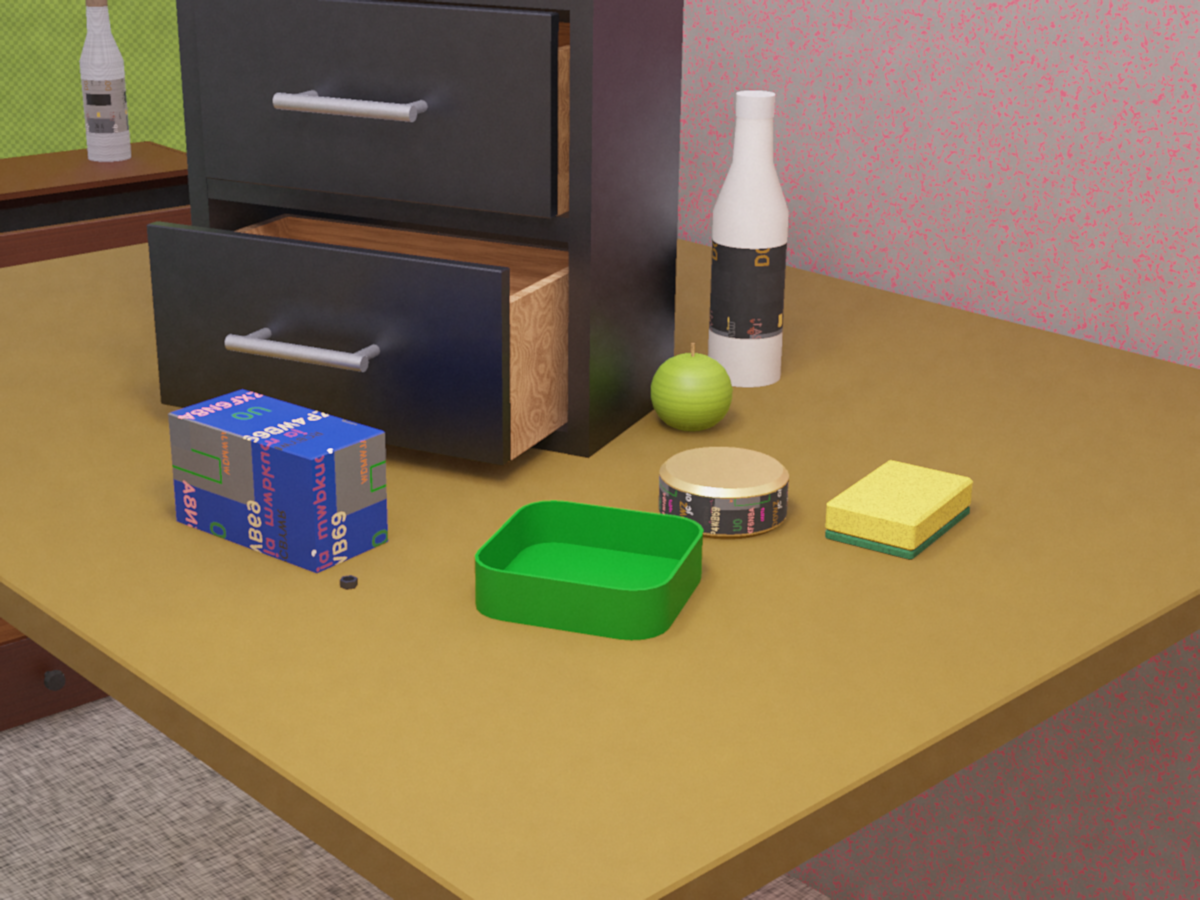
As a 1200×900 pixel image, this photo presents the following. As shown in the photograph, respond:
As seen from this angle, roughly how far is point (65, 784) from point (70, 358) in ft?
2.974

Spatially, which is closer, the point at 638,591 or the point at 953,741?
the point at 953,741

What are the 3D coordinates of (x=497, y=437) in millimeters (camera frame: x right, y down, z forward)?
(-70, -8, 1188)

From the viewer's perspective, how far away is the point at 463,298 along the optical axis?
1165 millimetres

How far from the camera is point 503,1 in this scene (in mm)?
1177

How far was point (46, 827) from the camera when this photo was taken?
82.75 inches

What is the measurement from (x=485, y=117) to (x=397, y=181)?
88 mm

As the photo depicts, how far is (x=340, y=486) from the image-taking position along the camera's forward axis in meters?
1.068

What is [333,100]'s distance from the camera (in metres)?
1.205

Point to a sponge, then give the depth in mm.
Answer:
(898, 509), 1110 mm

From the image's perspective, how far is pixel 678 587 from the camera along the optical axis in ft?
3.323

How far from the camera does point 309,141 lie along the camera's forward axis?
4.145 ft

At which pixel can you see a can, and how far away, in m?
[725, 491], 1.113 m

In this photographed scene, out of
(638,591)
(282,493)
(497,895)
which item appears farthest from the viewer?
(282,493)

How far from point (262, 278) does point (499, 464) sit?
0.216m

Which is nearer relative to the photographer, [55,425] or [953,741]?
[953,741]

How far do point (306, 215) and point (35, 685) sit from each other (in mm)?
1110

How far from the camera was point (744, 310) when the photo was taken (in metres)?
1.397

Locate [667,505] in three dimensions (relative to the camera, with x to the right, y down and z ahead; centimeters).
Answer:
(4.4, 3.6, 113.8)
